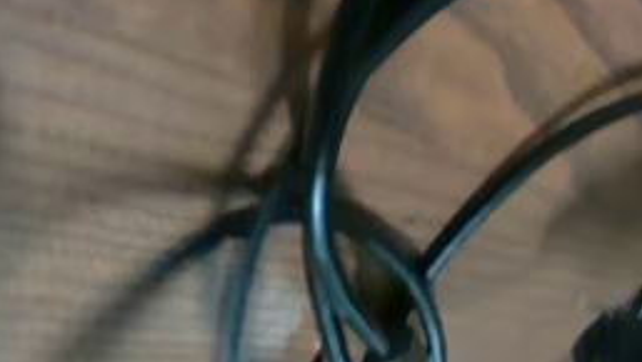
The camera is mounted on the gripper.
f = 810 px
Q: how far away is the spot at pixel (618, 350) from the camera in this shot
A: 19.5 cm
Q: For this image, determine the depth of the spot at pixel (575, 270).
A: 24.9 cm
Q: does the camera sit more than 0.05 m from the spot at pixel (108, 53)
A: Yes
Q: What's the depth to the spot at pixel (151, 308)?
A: 14.4 cm
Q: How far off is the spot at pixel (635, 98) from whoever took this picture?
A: 20.3 cm
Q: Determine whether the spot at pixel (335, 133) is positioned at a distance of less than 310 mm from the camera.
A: Yes
